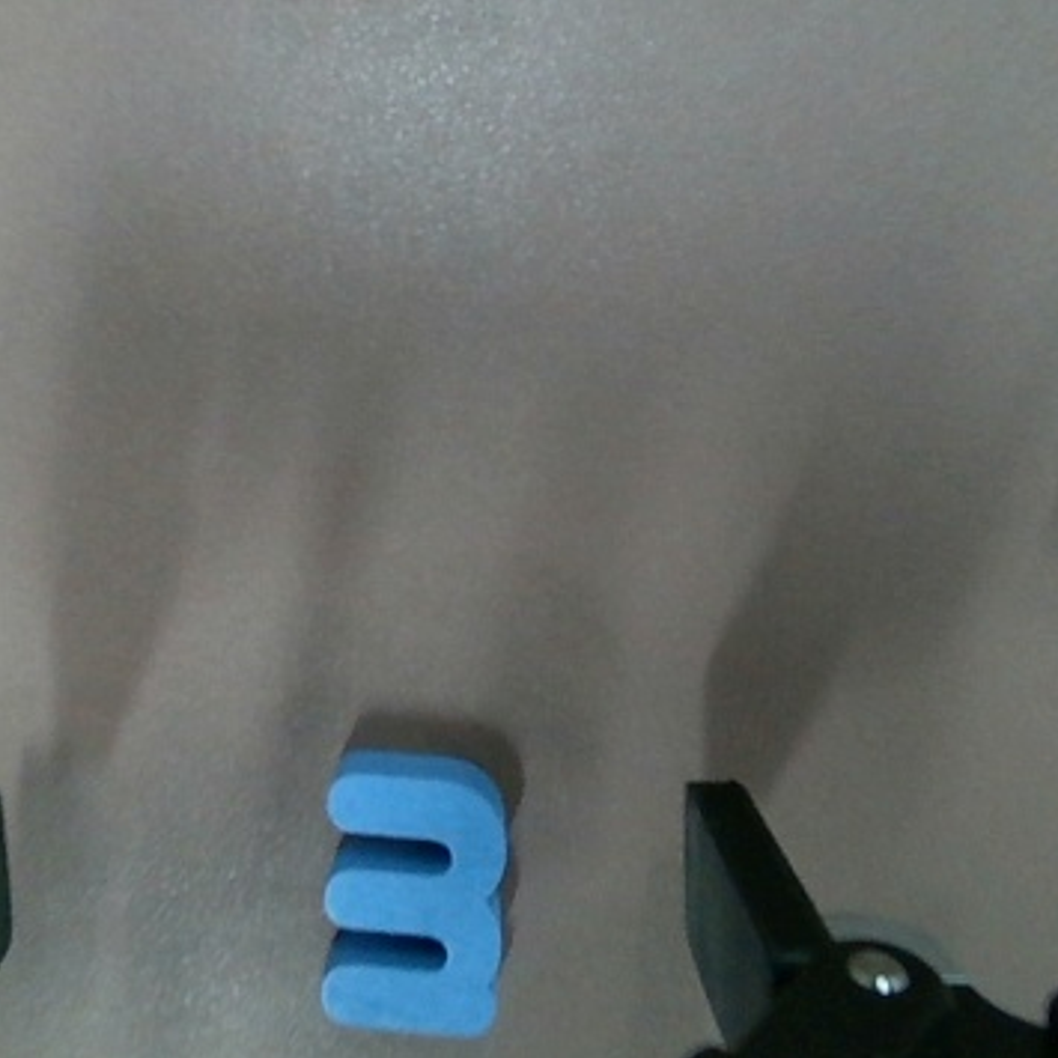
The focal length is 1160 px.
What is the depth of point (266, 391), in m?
0.150
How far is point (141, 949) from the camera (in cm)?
16.1
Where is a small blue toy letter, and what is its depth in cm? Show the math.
Pixel: (412, 907)
Edge pixels: (412, 1032), (420, 755)
Size in pixels = sqrt((420 - 412)^2 + (1032 - 755)^2) = 277 px
Actual size ≈ 3.8 cm
Depth = focal length * actual size / size in pixels = 1160 * 3.8 / 277 = 15.9 cm
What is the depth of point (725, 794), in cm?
14.2
